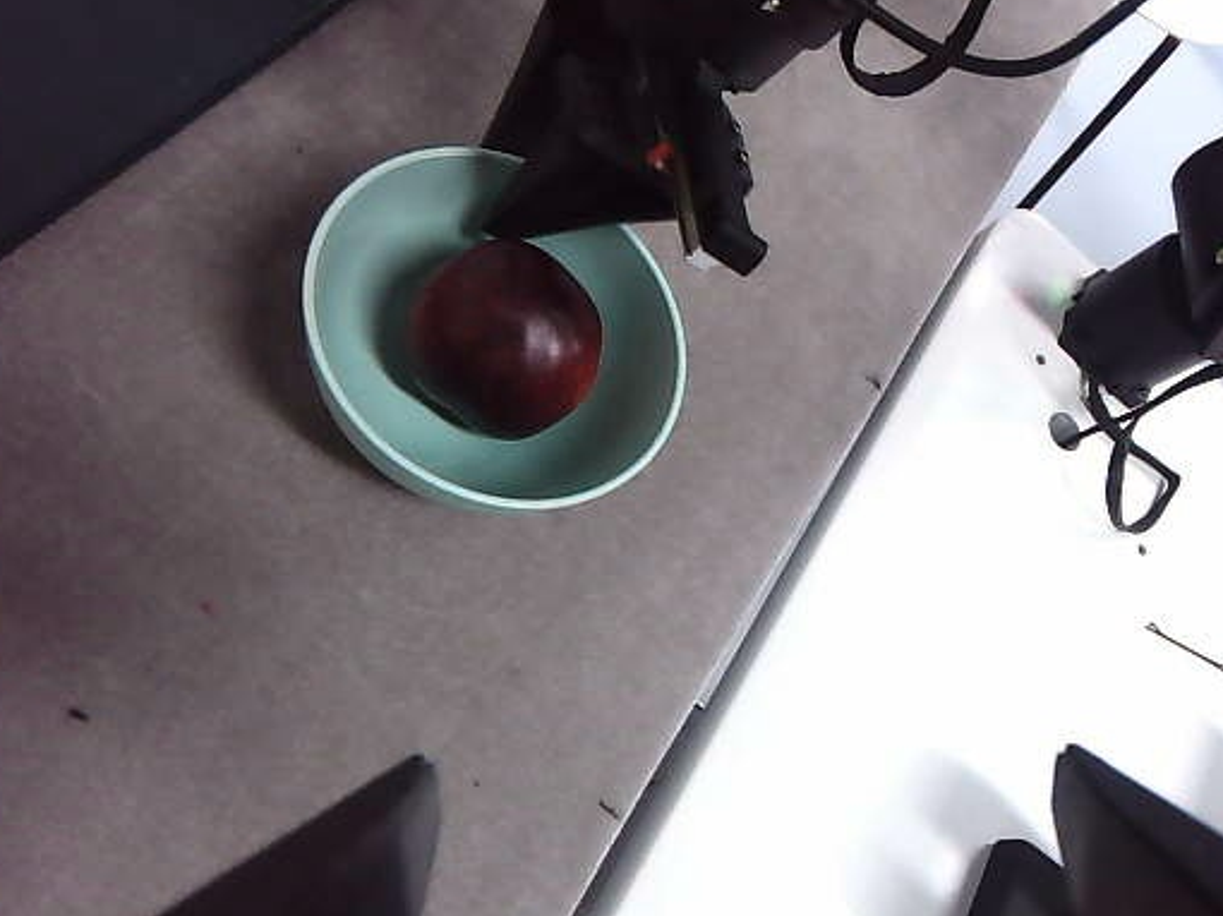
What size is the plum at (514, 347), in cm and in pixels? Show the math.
Actual span ≈ 6.1 cm
Edge pixels: (437, 270), (576, 409)
Span in pixels = sqrt((576 - 437)^2 + (409 - 270)^2) = 197 px
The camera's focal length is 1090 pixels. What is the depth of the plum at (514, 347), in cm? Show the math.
Depth = focal length * actual span / span in pixels = 1090 * 6.1 / 197 = 33.8 cm
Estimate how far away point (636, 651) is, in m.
0.390
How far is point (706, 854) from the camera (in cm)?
38.0
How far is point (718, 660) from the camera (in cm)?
40.6
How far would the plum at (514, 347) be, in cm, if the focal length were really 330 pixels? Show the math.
Depth = focal length * actual span / span in pixels = 330 * 6.1 / 197 = 10.2 cm
